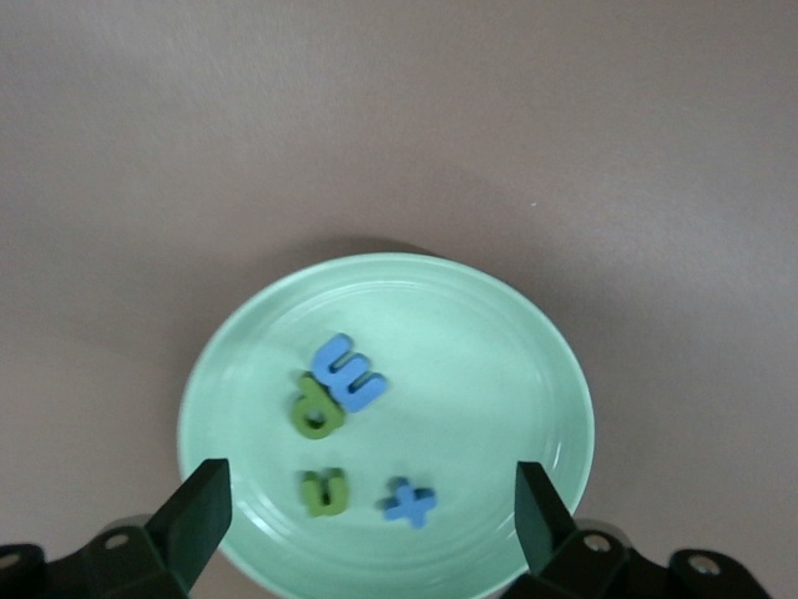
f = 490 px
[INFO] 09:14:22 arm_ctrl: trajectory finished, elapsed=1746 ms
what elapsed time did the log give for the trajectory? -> The log gives an elapsed time of 1746 ms.
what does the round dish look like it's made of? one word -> Plastic
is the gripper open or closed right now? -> The gripper is open, with its two fingers wide apart.
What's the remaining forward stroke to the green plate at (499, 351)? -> 8cm
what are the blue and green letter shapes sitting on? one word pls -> Plate
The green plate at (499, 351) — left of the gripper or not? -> No
